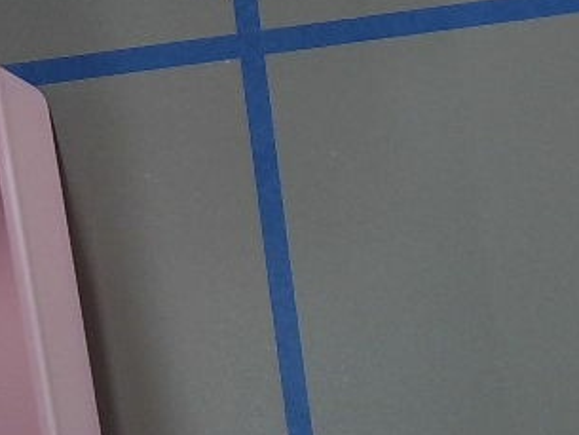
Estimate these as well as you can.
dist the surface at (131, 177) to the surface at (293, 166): 67mm
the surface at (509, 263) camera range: 370mm
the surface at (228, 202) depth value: 362mm
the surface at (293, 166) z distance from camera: 362mm
